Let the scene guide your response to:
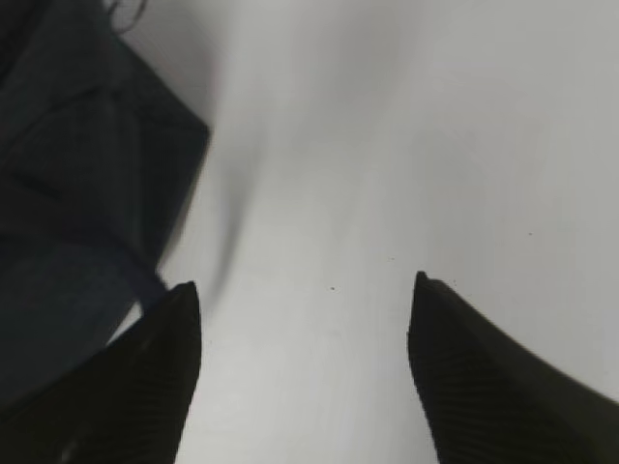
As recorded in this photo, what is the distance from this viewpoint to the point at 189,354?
108mm

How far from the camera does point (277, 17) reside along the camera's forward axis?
0.310 meters

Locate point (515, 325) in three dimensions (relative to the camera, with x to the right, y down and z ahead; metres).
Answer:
(0.136, 0.074, 0.319)

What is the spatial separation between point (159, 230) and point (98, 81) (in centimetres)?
9.8

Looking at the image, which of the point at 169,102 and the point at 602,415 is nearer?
the point at 602,415

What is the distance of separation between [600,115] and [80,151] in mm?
332

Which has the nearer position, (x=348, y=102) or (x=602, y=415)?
(x=602, y=415)

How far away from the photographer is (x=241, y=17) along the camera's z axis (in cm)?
31.0

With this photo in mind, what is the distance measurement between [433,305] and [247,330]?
231 mm

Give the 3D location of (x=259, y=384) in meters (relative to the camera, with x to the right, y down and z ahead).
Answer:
(-0.035, 0.113, 0.317)

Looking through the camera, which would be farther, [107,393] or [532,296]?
[532,296]

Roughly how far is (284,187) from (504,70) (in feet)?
0.537

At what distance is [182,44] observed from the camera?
30.9 cm

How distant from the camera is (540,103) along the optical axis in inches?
12.43

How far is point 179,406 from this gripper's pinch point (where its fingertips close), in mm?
37

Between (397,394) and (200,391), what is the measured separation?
0.131m

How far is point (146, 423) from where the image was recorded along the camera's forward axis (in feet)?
0.274

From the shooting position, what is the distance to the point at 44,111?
28.0cm

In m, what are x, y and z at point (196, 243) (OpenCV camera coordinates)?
(-0.076, 0.019, 0.314)

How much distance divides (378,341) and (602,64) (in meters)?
0.236

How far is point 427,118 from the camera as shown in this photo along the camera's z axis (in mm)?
314

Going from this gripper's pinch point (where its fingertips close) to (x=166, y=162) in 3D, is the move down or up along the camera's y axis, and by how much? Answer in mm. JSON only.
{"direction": "up", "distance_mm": 58}

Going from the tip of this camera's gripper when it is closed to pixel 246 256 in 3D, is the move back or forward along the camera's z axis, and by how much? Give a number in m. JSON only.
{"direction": "forward", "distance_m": 0.194}

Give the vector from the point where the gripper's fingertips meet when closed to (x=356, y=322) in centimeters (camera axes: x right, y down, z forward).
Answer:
(3.1, 4.7, 19.6)

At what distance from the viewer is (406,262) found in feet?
1.040
